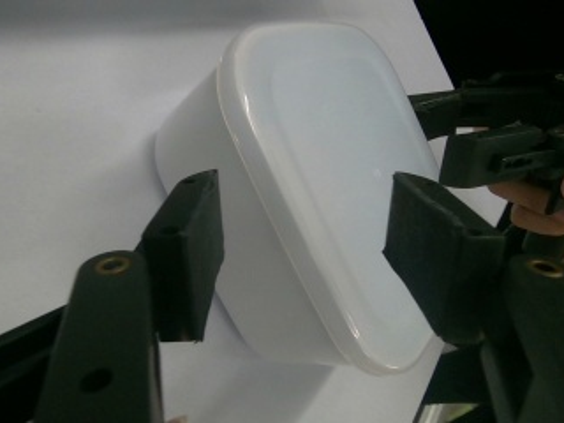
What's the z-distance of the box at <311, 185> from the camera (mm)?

About 112 millimeters

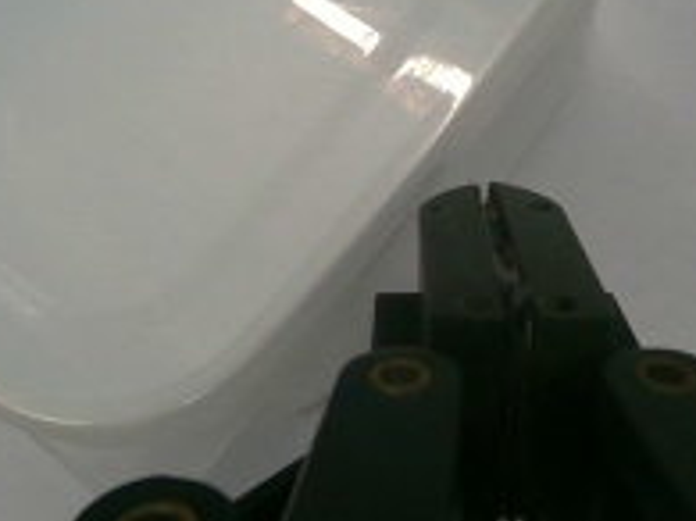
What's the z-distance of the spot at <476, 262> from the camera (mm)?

About 91 millimeters

